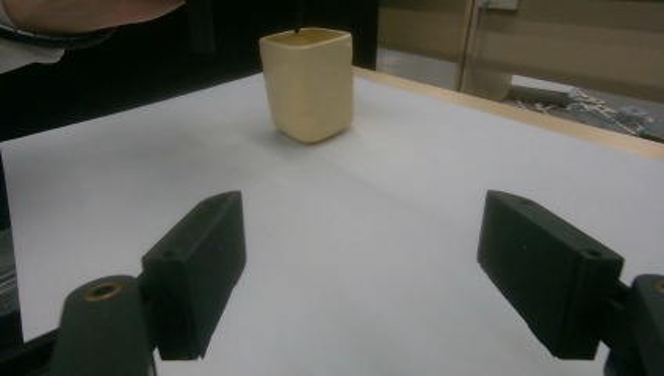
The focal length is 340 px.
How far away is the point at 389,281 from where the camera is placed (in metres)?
0.235

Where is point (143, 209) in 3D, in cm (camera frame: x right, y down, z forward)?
(-17.5, 2.0, 31.5)

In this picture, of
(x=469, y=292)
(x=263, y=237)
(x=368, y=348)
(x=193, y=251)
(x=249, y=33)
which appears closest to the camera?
(x=193, y=251)

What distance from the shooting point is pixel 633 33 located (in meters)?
1.265

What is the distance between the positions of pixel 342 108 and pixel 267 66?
0.315 feet

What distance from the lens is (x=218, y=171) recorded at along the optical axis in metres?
0.363

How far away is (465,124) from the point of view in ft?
1.389

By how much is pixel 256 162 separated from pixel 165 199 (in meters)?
0.099

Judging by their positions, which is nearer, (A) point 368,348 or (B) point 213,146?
(A) point 368,348

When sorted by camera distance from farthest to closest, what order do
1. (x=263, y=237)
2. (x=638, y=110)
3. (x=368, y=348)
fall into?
1. (x=638, y=110)
2. (x=263, y=237)
3. (x=368, y=348)

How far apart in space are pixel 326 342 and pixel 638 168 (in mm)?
346

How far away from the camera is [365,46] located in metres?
1.258

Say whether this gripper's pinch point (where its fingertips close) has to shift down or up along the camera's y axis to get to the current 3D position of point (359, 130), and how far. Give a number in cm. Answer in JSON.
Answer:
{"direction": "up", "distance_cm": 7.7}

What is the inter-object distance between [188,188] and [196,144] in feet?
0.311

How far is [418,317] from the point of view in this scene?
211 mm

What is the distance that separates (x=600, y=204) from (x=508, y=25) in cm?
152.2

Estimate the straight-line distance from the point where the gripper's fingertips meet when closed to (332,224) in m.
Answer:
0.174

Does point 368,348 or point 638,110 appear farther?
point 638,110

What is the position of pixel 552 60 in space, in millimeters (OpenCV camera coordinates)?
(958, -553, 1469)

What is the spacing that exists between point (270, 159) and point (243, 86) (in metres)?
0.257

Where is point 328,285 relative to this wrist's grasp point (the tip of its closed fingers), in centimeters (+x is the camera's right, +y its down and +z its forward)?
(-1.1, 6.1, 12.2)

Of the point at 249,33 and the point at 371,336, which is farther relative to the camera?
the point at 249,33

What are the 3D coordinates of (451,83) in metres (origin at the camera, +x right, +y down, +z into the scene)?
(0.628, -0.543, 1.777)

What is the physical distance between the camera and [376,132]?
1.373 ft

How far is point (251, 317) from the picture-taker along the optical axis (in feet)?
0.712

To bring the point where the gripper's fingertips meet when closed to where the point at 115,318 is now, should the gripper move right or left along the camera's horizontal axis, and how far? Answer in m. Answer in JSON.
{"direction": "left", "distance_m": 0.044}

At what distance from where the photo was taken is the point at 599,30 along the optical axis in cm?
132.2
